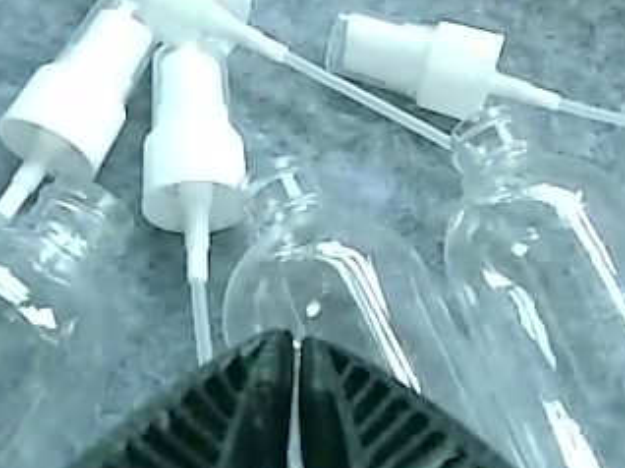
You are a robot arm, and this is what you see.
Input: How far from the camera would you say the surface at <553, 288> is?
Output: I'd say 0.202 metres.
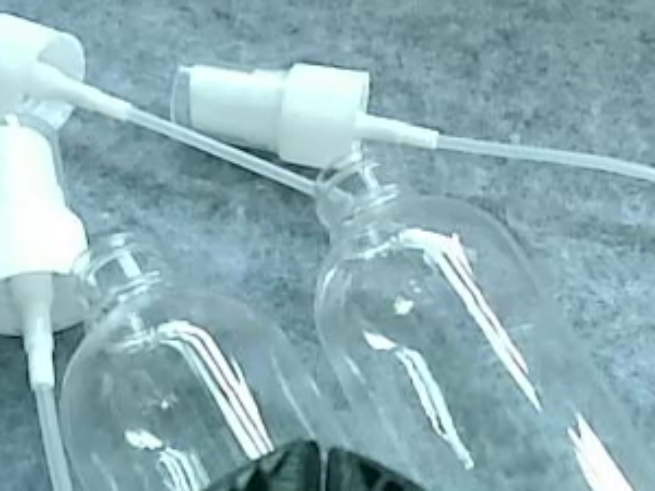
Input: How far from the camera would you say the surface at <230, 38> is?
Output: I'd say 0.245 metres.
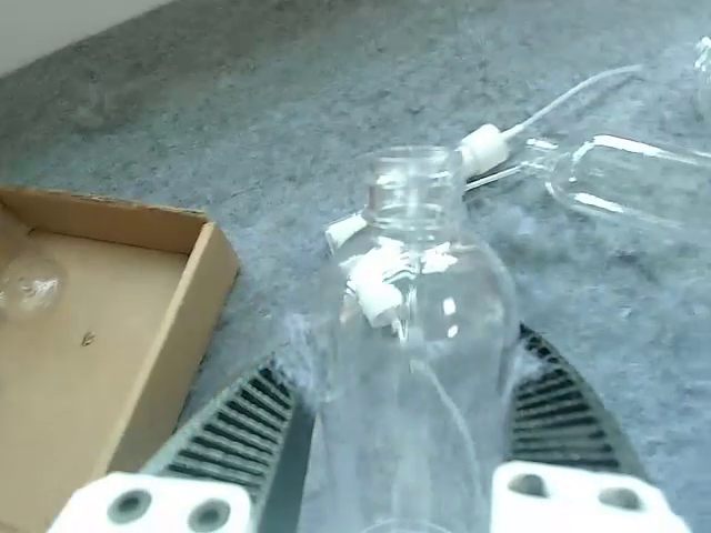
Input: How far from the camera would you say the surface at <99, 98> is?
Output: I'd say 0.356 metres.
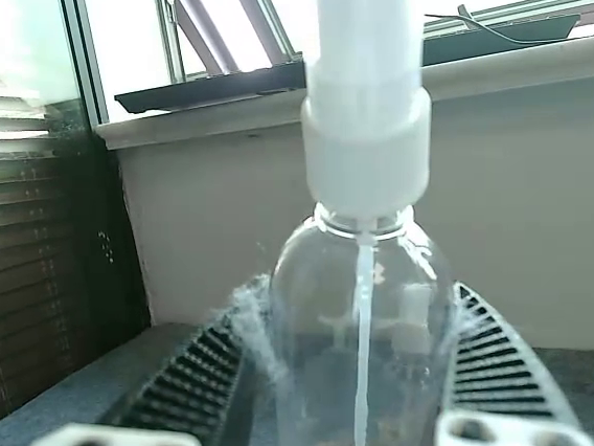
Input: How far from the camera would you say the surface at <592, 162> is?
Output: I'd say 0.385 metres.
